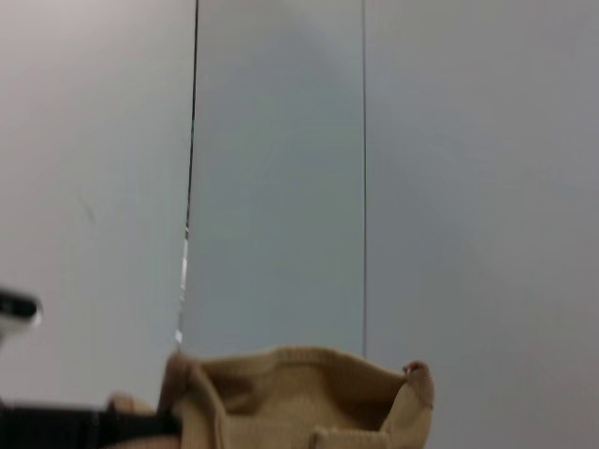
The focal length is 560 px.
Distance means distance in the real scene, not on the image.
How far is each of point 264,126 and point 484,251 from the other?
1.299 feet

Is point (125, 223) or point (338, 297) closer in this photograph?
point (338, 297)

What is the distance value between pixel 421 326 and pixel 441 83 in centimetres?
26.1

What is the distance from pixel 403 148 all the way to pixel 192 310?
17.80 inches

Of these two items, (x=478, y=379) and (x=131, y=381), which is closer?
(x=478, y=379)

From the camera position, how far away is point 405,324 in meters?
0.60

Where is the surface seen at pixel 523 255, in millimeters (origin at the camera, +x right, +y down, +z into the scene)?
(200, 28, 523)

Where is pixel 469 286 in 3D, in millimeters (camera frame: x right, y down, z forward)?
(160, 60, 557)

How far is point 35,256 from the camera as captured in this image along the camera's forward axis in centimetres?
79.4

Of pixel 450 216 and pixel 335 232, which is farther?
pixel 335 232

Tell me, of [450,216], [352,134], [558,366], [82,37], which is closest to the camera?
[558,366]

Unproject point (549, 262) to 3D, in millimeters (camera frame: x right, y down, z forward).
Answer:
(216, 32, 506)

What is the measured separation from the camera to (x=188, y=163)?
961 mm

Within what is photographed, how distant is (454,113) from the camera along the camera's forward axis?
23.54 inches

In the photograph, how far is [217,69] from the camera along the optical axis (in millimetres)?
933

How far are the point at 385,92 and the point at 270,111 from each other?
0.21 m

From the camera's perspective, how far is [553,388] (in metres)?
0.49

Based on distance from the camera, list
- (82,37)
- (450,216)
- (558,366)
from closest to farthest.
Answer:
(558,366), (450,216), (82,37)

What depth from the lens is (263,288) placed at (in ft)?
2.57

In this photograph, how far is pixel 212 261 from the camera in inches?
34.67

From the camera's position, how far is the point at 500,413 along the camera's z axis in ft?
1.69

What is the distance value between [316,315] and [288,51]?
37.3 cm

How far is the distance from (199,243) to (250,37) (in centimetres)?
33.2
